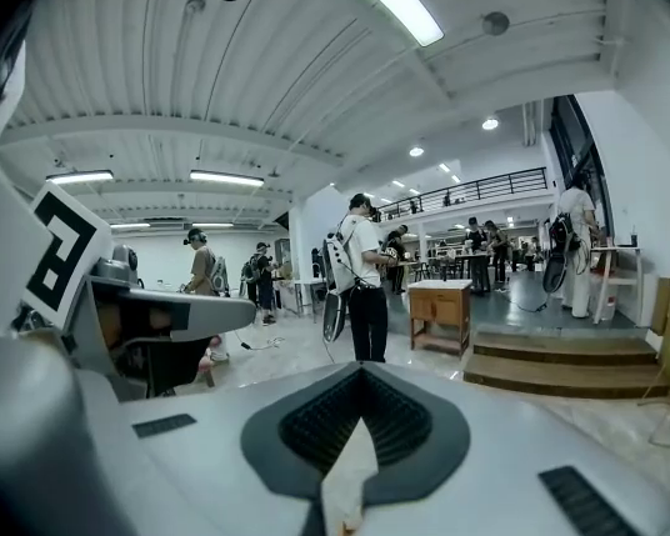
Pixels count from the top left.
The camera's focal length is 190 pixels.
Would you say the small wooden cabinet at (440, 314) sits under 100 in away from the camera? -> yes
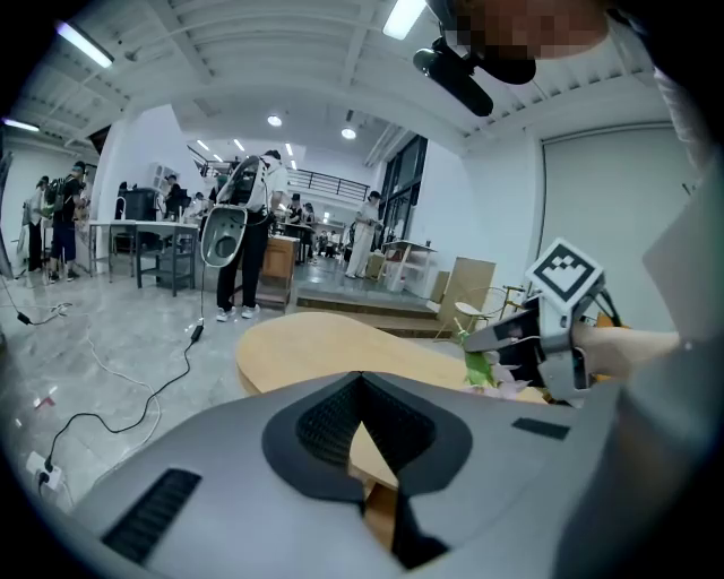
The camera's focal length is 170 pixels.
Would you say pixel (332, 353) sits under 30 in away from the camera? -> yes
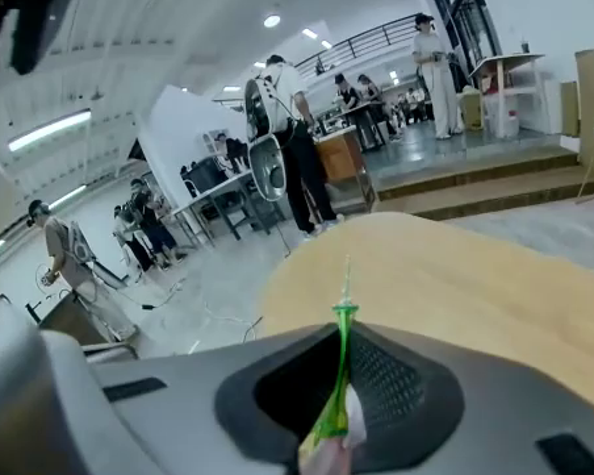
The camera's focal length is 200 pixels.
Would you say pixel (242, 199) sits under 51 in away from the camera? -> no
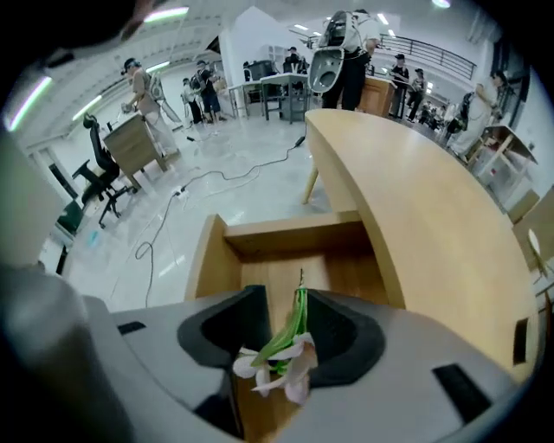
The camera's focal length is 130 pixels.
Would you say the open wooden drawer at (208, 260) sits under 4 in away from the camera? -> no
